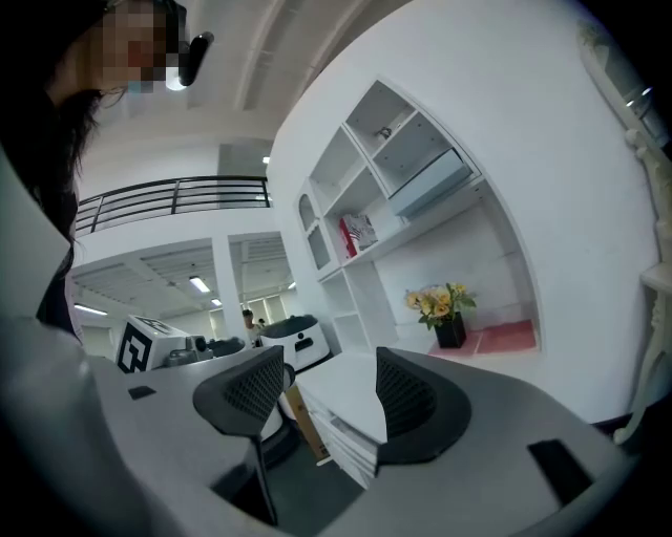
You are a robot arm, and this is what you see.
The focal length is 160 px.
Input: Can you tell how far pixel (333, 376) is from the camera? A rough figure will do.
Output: 68 centimetres
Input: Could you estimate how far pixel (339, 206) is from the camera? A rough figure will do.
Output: 83 centimetres
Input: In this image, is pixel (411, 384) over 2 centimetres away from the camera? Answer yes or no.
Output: yes
